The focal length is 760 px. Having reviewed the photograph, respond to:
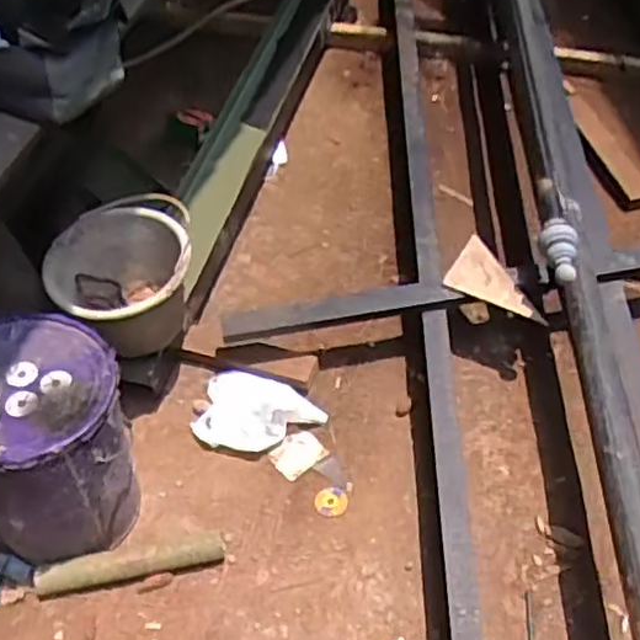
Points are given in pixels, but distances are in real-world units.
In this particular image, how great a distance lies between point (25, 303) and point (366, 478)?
0.73m

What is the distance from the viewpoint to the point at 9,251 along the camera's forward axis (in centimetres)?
147.0

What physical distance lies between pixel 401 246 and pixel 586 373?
1.882 ft

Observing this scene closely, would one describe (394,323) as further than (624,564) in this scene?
Yes

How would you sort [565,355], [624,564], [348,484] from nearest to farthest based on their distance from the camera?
[624,564] < [348,484] < [565,355]

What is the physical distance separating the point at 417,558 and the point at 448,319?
53.0 cm

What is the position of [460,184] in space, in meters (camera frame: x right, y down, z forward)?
(0.385, -0.367, 2.117)

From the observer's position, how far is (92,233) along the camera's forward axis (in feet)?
5.32

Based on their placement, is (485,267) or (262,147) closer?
(485,267)

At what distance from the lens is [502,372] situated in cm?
165.9

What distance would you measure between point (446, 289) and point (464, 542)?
53.7 cm

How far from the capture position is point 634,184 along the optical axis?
2105mm

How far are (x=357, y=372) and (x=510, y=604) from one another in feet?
1.93

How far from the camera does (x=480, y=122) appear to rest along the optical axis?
2340 millimetres

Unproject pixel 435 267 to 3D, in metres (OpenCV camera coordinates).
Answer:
(0.257, -0.114, 1.714)

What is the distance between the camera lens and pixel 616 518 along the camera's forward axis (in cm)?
120.9

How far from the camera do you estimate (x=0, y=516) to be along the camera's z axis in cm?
130.0

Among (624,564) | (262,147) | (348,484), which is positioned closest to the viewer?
(624,564)

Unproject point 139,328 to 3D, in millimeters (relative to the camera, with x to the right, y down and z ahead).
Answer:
(-369, 18, 1575)

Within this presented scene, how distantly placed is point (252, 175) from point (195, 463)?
97.6 cm

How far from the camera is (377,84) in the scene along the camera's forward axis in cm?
265.4

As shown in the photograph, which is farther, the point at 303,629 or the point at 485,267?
the point at 485,267

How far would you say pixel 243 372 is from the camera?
1.64 m
